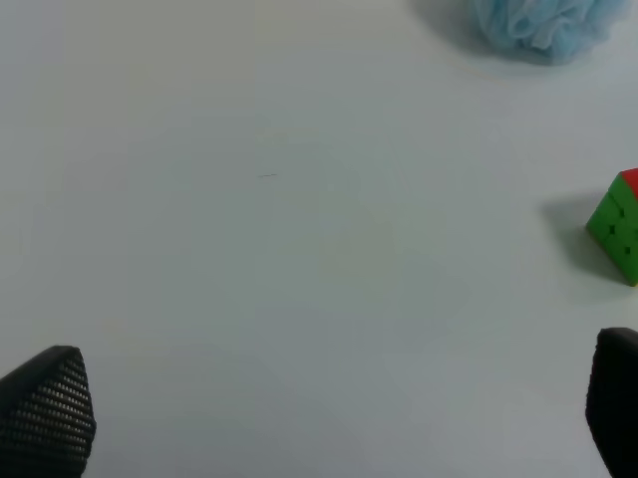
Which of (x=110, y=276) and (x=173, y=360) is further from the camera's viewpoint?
(x=110, y=276)

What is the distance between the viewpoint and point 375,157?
0.472 meters

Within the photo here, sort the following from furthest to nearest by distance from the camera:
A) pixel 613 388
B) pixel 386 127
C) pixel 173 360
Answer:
1. pixel 386 127
2. pixel 173 360
3. pixel 613 388

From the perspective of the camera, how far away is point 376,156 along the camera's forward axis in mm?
473

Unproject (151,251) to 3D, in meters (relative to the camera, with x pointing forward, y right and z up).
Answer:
(0.421, -0.118, -0.008)

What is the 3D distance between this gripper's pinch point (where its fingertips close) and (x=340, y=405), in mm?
256

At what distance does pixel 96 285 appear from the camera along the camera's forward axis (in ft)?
1.332

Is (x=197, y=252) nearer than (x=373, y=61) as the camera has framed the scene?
Yes

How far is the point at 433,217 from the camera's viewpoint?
1.453 ft

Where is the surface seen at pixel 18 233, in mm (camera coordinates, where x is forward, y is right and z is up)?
(426, -211, 5)

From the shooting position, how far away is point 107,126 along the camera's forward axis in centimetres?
48.2

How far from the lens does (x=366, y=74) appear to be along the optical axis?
522 mm

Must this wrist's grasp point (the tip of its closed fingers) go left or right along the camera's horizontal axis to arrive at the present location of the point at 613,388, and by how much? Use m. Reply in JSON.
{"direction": "right", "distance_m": 0.049}

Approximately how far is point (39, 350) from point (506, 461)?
0.947 ft

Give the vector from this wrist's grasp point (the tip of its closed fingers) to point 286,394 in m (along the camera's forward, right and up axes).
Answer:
(0.249, -0.025, -0.066)

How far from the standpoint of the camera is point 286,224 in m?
0.436

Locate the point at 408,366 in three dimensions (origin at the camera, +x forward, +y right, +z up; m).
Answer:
(0.380, 0.054, -0.079)

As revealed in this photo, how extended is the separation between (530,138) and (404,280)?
0.558 ft

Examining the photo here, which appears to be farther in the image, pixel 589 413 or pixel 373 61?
pixel 373 61

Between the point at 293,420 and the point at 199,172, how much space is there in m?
0.201

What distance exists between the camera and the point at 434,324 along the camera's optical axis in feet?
1.302

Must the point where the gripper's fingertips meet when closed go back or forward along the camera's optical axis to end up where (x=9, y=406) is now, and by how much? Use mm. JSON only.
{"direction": "back", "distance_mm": 27}

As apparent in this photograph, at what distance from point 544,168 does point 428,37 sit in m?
0.168

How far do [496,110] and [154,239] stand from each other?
29.2 cm

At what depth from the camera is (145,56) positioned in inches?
20.74

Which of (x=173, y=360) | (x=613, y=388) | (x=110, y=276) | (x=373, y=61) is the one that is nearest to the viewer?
(x=613, y=388)

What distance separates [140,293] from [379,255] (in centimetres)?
16.3
